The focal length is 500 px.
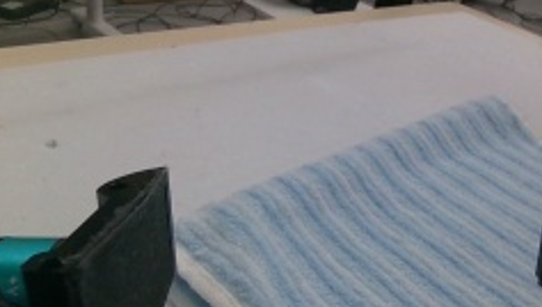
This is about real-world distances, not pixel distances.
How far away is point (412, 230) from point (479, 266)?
0.04m

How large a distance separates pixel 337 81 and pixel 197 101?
114mm

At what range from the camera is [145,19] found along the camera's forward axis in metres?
2.19

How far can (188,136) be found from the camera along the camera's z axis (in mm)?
283

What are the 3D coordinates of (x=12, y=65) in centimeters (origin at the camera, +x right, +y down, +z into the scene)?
(-16.1, -5.5, 32.5)

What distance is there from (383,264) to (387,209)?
4.0 cm

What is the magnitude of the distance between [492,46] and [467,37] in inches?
1.11

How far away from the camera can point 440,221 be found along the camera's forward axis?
0.25 m

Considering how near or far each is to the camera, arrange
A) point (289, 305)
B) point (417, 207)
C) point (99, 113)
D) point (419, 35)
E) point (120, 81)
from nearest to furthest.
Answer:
point (289, 305) < point (417, 207) < point (99, 113) < point (120, 81) < point (419, 35)

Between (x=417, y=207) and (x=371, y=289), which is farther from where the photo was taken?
(x=417, y=207)

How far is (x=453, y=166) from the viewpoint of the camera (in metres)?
0.30

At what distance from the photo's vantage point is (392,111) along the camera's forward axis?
0.35 m

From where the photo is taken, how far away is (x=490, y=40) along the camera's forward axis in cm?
52.8

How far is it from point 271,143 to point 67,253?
8.77 inches

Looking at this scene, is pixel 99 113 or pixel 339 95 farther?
pixel 339 95

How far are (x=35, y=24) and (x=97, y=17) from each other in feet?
0.81

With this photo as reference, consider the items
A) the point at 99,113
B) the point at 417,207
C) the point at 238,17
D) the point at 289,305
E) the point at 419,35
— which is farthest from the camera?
the point at 238,17

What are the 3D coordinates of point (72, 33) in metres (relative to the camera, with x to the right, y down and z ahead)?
(-0.743, -0.450, 1.947)

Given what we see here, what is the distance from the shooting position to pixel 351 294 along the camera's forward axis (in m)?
0.20

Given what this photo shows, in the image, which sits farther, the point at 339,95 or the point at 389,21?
the point at 389,21

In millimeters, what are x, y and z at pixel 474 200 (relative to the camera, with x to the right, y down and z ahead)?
(114, 26, 267)

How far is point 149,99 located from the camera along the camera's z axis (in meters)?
0.31

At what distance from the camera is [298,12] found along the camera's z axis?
2452 millimetres
